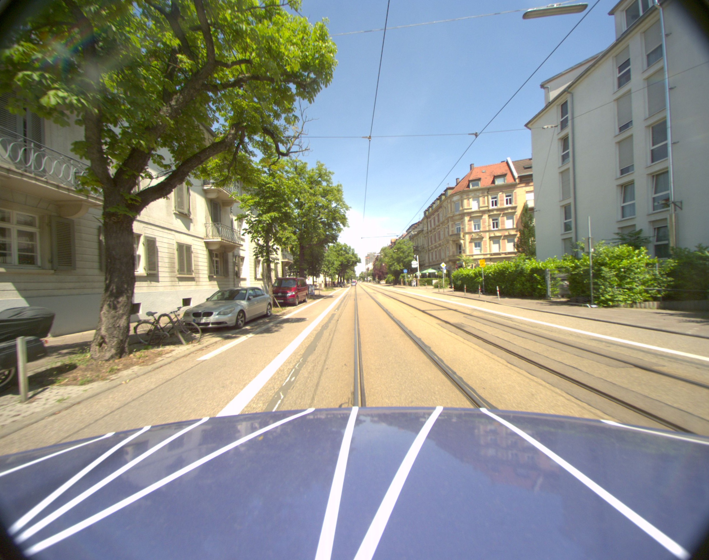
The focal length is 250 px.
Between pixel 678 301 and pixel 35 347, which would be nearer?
pixel 35 347

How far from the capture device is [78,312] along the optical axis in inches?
325

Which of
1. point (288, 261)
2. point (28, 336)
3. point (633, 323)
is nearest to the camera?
point (28, 336)

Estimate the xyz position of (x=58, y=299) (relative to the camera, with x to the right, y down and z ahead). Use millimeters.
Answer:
(-9309, 524, 7803)

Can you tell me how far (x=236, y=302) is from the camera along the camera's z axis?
939 cm

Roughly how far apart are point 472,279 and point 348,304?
12.8 metres

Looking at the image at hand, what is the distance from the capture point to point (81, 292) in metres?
8.43

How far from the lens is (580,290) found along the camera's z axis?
12068mm

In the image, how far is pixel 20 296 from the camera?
6893 mm

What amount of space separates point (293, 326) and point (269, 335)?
1.48 m

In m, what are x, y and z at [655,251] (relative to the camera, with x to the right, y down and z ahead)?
(17.11, -1.80, 14.23)

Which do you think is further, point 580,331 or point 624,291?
point 624,291

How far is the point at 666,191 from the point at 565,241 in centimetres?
649

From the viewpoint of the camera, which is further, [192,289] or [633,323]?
[192,289]

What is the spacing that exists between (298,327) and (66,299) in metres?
7.33

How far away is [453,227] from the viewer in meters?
42.8

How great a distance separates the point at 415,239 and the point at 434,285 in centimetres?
3562

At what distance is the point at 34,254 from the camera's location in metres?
7.45

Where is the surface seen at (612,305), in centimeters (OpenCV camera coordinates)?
(1120, 97, 1086)

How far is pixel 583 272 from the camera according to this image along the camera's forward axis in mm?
11307

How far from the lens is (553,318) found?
10307mm

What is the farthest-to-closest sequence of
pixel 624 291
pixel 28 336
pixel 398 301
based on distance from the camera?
1. pixel 398 301
2. pixel 624 291
3. pixel 28 336

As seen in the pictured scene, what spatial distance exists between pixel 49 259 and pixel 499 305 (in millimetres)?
19333
